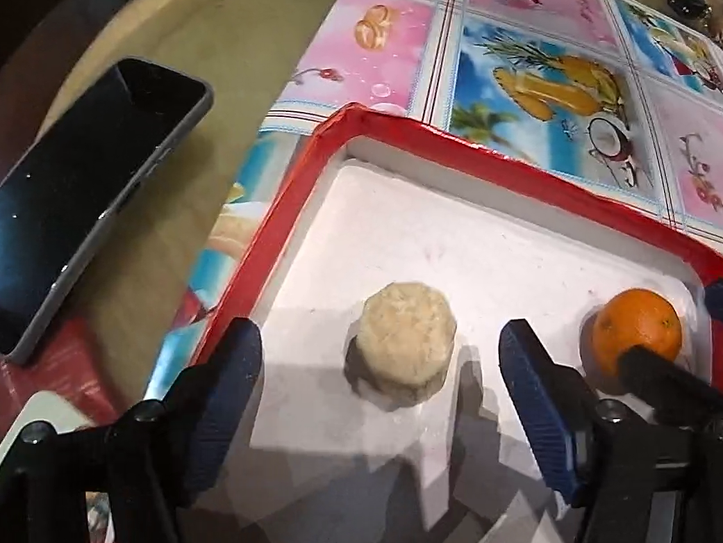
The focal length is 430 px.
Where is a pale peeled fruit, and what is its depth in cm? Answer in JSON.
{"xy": [401, 345], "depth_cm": 11.2}
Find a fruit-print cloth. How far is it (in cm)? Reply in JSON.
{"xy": [544, 83], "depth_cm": 24.5}
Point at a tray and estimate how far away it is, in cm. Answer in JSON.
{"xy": [273, 221], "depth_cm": 13.7}
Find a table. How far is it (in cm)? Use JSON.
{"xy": [219, 19], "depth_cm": 27.4}
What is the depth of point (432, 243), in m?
0.170
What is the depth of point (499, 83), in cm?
23.8
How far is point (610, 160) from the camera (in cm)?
21.6
